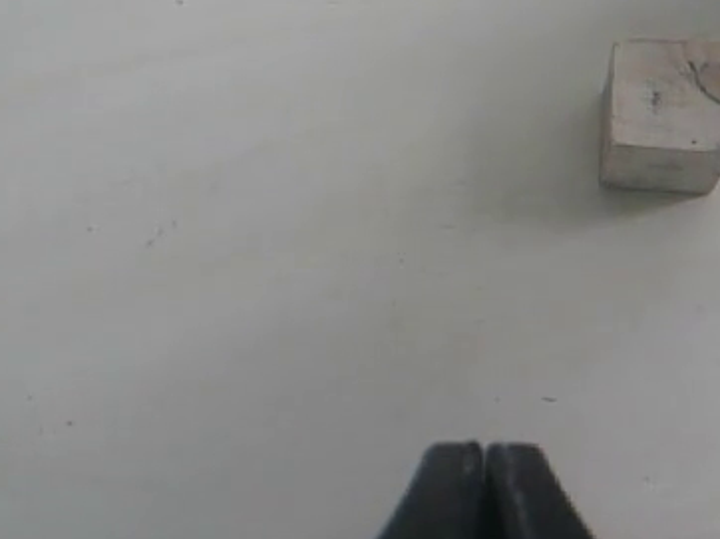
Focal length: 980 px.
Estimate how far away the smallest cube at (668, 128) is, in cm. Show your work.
Real span ≈ 5.1 cm
Edge pixels: (664, 192), (674, 41)
Apparent span = √((674 - 664)² + (192 - 41)²) = 151 px
Distance from the camera = focal length × real span / apparent span = 980 × 5.1 / 151 = 33.1 cm
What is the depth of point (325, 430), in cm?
32.8
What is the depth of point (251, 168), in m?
0.358
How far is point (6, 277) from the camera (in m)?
0.348
